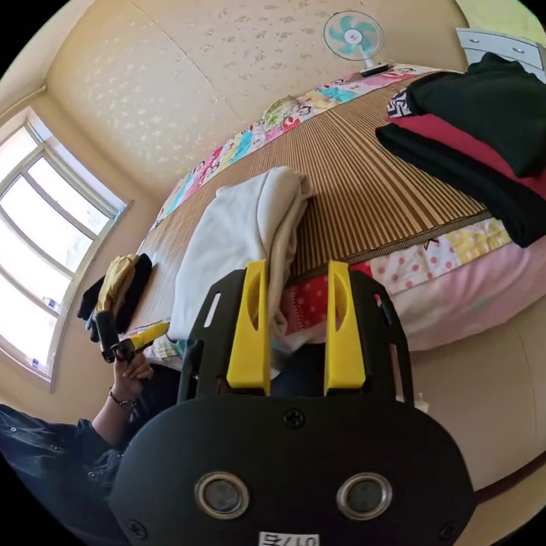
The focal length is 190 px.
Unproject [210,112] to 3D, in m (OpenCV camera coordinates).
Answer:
(-0.658, -1.569, 1.486)

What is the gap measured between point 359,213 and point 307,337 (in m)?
0.245

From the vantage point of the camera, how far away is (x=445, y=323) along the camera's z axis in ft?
0.791

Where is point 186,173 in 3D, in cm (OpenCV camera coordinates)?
(-107.0, -118.0, 205.6)

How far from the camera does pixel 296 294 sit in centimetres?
32.3

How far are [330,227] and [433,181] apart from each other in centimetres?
23.5

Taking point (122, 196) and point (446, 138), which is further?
point (122, 196)

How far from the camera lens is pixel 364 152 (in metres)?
0.433

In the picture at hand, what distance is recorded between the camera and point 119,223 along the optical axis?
1.820m

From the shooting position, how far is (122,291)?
0.807 metres

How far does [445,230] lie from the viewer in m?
0.217

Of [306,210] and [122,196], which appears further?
[122,196]

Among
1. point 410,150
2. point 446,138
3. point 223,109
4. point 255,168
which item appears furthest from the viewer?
point 223,109

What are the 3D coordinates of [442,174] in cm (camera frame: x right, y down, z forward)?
(31.4, -18.5, 24.6)

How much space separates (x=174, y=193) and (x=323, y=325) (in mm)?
2162

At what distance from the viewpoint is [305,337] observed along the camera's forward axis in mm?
307

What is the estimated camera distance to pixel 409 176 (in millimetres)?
308

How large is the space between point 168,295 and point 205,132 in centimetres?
188.3

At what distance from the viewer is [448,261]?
0.203 metres

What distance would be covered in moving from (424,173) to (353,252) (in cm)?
25.1

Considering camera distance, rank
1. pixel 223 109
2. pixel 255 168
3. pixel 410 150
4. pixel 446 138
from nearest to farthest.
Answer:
1. pixel 446 138
2. pixel 410 150
3. pixel 255 168
4. pixel 223 109

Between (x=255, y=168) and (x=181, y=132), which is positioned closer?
(x=255, y=168)

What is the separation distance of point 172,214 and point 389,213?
56.50 inches
